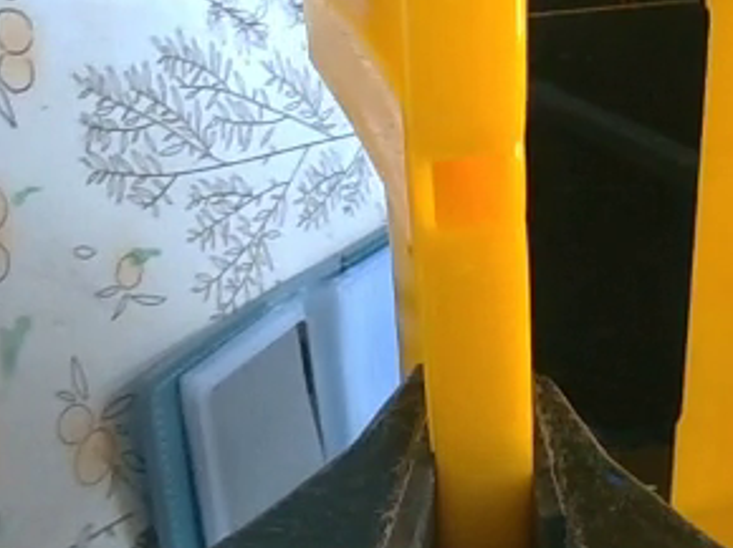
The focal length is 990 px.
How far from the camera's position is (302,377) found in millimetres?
284

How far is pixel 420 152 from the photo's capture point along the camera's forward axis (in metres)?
0.087

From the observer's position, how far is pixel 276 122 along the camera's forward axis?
0.947 feet

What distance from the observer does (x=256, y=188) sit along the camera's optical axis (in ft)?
0.919

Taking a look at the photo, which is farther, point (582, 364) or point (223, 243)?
point (223, 243)

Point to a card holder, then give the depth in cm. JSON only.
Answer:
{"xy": [276, 417], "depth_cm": 27.2}

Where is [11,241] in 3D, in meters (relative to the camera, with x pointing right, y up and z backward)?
(-0.070, 0.007, -0.207)

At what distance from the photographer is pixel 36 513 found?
8.43 inches

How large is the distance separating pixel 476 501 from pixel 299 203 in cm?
20.5

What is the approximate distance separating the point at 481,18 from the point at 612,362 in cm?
11.1

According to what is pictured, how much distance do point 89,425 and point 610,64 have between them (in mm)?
139

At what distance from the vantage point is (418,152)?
0.286ft

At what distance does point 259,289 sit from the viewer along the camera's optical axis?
0.282 m

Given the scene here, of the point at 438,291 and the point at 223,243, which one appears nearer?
the point at 438,291

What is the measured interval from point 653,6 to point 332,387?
0.567ft

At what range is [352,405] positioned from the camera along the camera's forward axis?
31.0cm

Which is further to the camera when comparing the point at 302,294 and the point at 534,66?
the point at 302,294

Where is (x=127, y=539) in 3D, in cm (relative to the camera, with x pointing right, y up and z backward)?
(-5.4, -6.1, -23.7)
